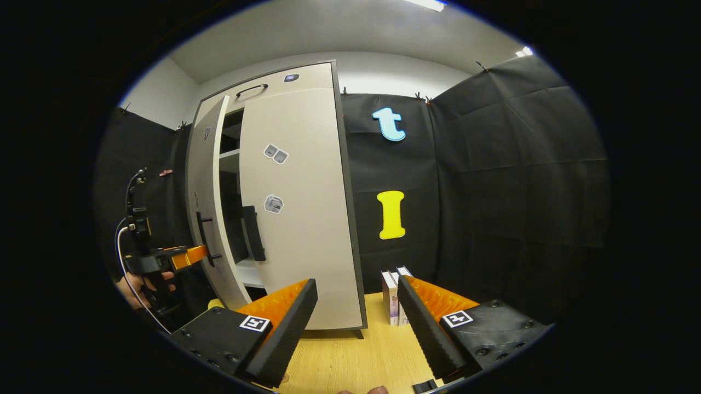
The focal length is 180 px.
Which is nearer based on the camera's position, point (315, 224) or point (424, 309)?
point (424, 309)

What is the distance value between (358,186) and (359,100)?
680mm

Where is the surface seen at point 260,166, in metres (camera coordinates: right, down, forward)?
(-0.218, -0.094, 0.375)

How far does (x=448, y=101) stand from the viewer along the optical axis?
0.91 metres

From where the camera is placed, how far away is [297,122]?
0.38 m

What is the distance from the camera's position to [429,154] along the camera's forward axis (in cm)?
108.7

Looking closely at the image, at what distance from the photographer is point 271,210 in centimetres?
38.3

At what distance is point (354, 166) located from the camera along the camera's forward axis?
100.1 cm

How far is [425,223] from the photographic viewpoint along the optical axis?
1.07 m

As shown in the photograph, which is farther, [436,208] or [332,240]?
[436,208]

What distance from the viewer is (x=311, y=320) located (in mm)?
415

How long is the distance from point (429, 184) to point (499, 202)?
19.22 inches

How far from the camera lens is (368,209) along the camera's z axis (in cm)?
101.1

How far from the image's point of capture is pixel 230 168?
23.04 inches

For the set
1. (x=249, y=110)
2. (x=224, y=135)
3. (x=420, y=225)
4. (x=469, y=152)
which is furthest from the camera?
(x=420, y=225)

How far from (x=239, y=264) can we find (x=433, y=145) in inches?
55.18

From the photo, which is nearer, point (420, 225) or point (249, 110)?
point (249, 110)

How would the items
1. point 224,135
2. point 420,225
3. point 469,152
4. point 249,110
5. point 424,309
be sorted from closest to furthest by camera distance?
1. point 424,309
2. point 249,110
3. point 224,135
4. point 469,152
5. point 420,225

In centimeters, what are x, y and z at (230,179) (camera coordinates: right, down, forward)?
(-53.6, -11.0, 64.2)

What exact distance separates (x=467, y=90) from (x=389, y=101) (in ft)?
1.90

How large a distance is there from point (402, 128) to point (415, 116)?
195mm

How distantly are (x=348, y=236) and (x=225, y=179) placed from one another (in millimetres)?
592

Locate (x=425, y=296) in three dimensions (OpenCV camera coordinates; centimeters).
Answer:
(5.1, 7.6, 9.8)
